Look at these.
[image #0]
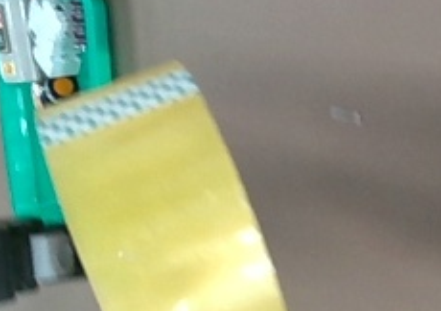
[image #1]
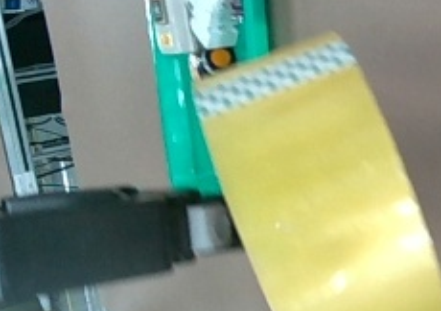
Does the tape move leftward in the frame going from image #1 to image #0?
yes

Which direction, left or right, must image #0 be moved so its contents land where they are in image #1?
right

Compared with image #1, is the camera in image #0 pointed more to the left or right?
right

